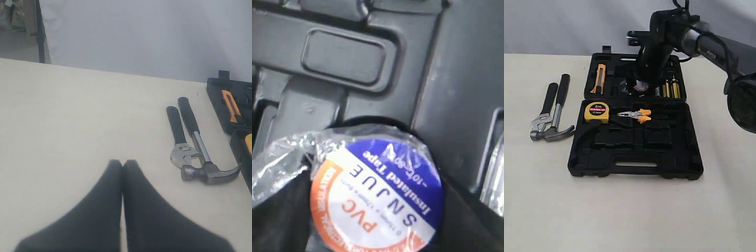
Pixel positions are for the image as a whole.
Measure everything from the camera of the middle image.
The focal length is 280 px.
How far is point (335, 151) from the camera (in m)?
0.093
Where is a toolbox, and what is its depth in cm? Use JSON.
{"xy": [346, 51], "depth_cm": 12.5}
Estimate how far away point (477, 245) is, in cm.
6.7
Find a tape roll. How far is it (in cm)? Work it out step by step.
Pixel: (377, 205)
Edges: (310, 197), (442, 206)
Size in the image = sqrt((442 - 310)^2 + (206 - 197)^2) = 132 px
True size: about 4.4 cm
Distance = focal length * true size / size in the image = 280 * 4.4 / 132 = 9.3 cm
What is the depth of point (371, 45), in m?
0.123
